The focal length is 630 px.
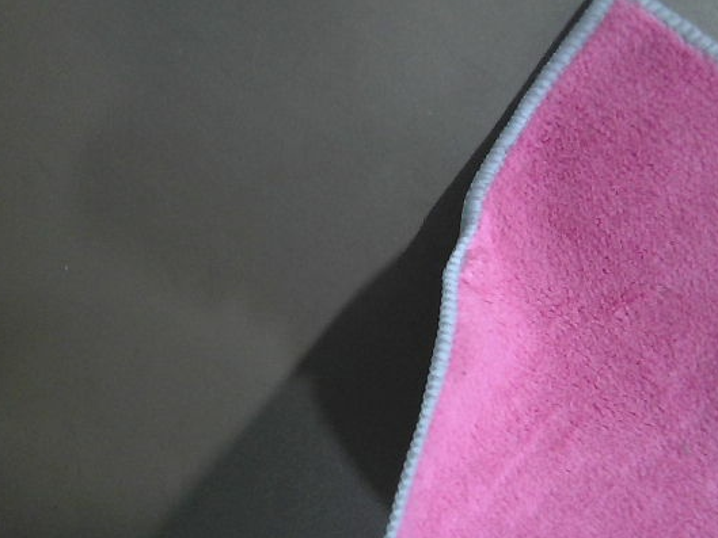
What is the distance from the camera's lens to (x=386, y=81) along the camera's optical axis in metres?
0.225

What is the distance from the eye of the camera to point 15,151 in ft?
0.735

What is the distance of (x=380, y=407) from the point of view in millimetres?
235

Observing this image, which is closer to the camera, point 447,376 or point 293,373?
point 447,376

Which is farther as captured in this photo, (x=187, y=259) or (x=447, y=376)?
(x=187, y=259)

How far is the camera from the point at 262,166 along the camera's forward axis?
0.226m

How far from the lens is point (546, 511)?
0.221 meters

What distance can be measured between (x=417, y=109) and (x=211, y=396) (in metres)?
0.130

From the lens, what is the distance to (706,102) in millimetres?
215

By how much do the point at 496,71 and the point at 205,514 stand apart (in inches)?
7.71

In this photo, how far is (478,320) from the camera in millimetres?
212

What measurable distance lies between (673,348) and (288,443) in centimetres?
14.0

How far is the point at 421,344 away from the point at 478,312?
30 mm

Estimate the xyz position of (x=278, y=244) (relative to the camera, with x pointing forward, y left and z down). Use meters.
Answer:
(0.229, 0.029, -0.009)

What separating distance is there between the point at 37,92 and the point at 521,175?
173 millimetres

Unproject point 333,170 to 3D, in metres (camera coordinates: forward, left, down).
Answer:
(0.227, 0.009, -0.036)

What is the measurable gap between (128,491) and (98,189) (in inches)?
4.53

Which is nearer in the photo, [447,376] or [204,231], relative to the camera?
[447,376]

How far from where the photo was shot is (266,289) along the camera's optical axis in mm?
230

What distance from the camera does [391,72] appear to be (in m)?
0.224

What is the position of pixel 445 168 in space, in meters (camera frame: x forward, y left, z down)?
(0.228, -0.031, -0.036)
